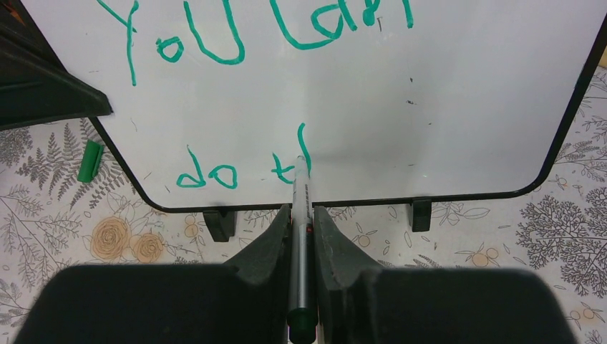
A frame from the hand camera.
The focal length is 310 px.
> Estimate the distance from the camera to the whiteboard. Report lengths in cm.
19.3
